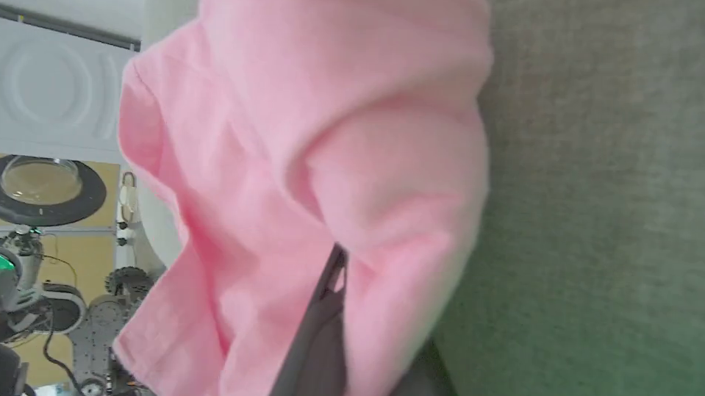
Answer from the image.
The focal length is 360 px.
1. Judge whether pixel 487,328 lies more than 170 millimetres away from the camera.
no
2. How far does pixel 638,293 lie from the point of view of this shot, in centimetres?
around 7.4 centimetres
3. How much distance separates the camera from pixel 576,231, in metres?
around 0.082 metres
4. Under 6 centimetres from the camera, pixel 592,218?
no
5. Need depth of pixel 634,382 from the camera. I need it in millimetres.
around 75 millimetres
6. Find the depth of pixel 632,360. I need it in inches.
around 3.0 inches
